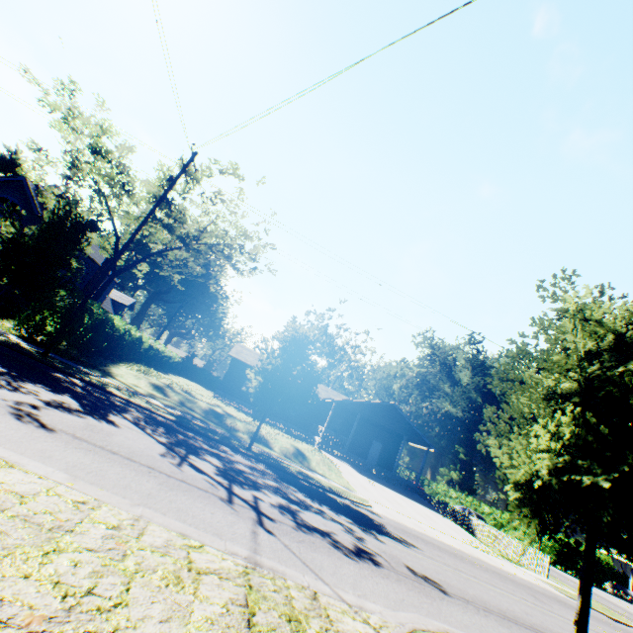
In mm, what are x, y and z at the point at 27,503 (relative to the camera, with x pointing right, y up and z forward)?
(-3130, -2028, 3424)

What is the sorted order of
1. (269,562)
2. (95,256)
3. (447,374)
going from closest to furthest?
1. (269,562)
2. (95,256)
3. (447,374)

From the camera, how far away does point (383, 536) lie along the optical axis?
10.1 metres

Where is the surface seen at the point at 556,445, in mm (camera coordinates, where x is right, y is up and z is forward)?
(3946, -2123, 5207)

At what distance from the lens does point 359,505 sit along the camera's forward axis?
1371cm

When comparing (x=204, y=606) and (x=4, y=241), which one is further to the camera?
(x=4, y=241)

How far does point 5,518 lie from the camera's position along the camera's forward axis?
3.04 m

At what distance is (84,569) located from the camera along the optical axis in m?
2.89

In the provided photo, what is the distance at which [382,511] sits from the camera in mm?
15000

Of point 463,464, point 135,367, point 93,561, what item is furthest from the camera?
point 463,464

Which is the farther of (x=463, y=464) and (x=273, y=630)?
(x=463, y=464)

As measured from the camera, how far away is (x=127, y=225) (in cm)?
7581

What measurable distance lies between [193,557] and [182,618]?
46.4 inches

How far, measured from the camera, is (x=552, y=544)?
3381 centimetres

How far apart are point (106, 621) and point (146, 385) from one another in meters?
18.7

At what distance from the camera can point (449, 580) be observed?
8.71 m

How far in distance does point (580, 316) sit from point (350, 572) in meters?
6.73

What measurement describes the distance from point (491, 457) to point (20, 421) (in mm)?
89715

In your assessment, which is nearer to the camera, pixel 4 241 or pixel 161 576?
pixel 161 576

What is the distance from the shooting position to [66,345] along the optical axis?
18109 mm

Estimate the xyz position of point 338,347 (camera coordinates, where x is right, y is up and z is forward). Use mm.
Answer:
(4304, -6026, 61219)

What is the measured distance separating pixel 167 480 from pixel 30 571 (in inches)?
148

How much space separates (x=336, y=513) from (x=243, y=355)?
24.3 meters
